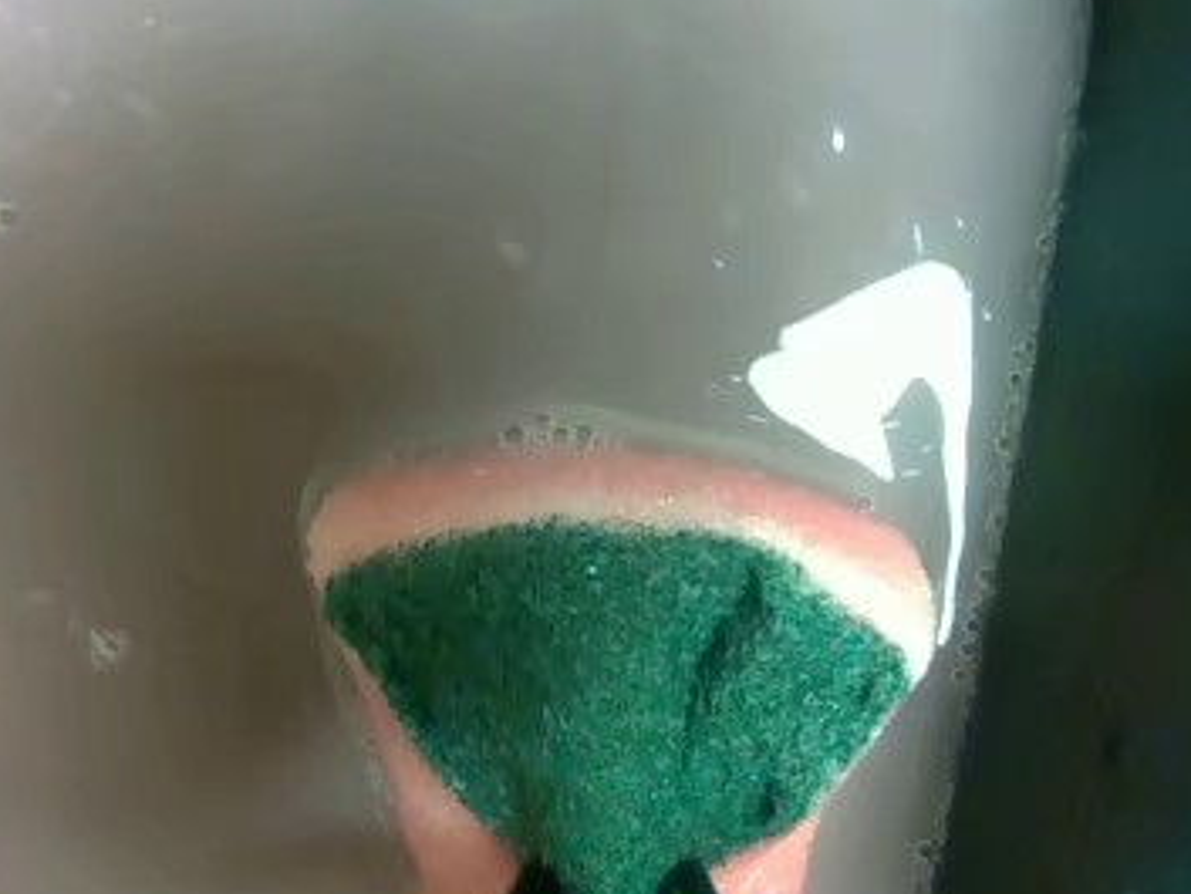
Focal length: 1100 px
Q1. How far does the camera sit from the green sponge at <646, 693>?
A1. Approximately 9.1 cm.

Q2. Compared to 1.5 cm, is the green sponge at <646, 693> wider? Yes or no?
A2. Yes

